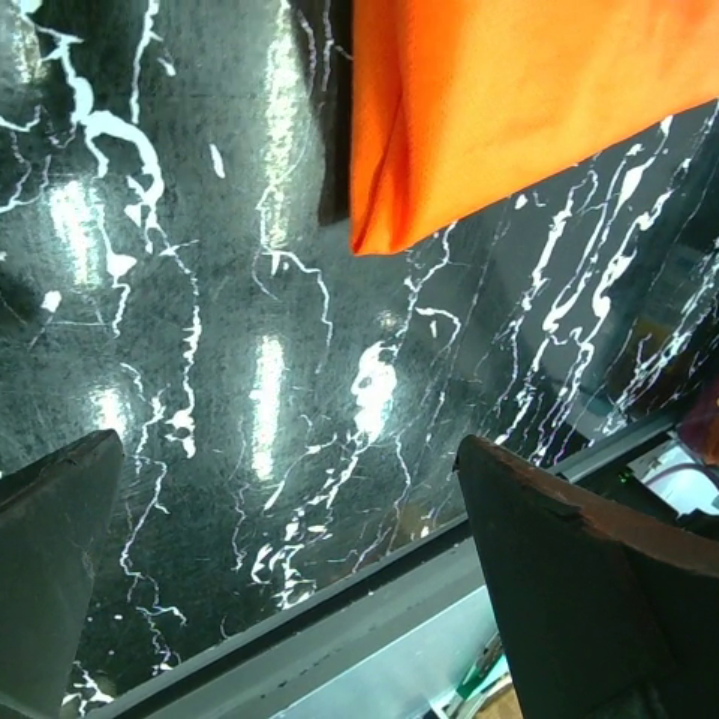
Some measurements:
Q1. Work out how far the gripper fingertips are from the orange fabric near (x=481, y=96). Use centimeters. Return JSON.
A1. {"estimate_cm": 10.4}

